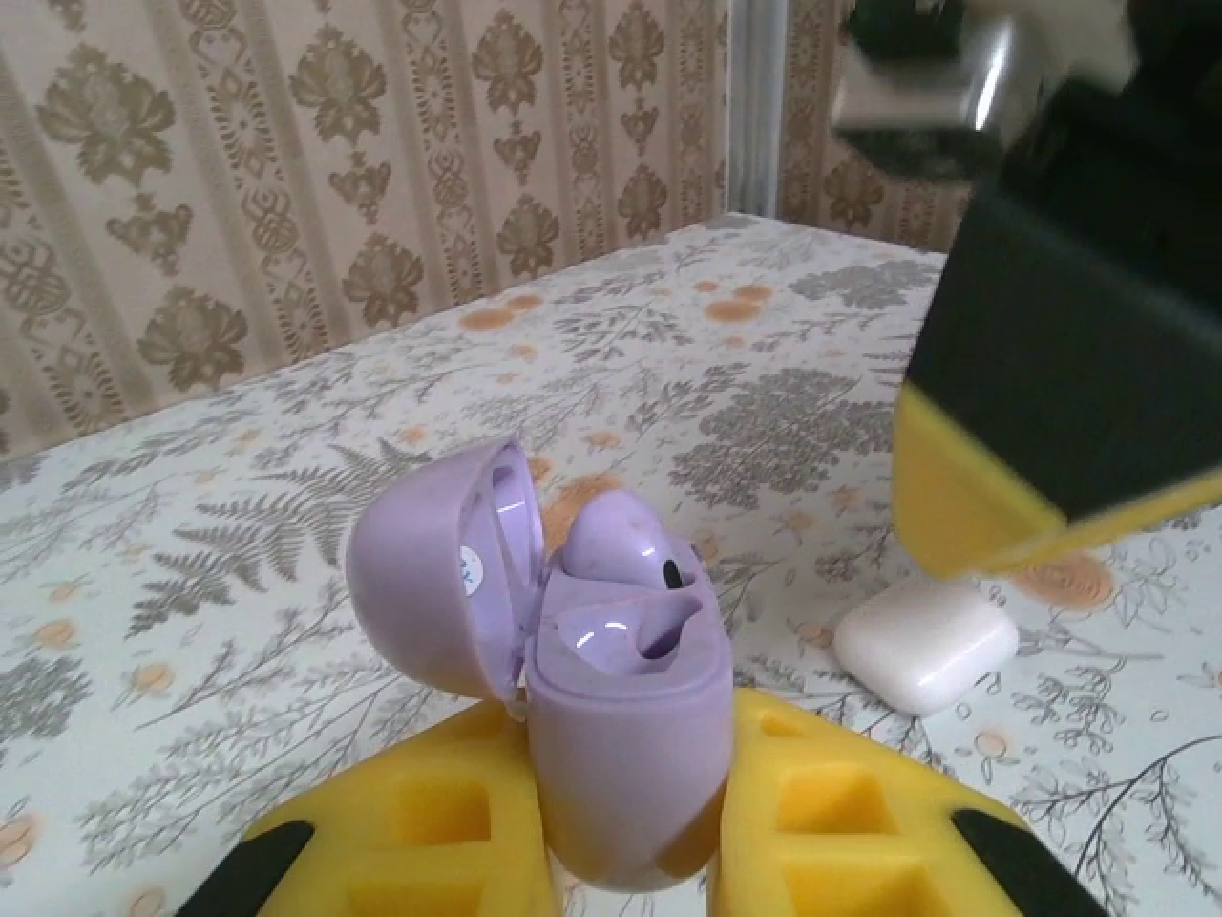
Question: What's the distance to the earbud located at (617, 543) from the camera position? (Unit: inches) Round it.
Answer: 4in.

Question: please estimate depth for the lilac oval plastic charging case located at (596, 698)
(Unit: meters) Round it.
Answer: 0.06m.

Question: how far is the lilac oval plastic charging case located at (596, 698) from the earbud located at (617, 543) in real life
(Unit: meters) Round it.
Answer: 0.03m.

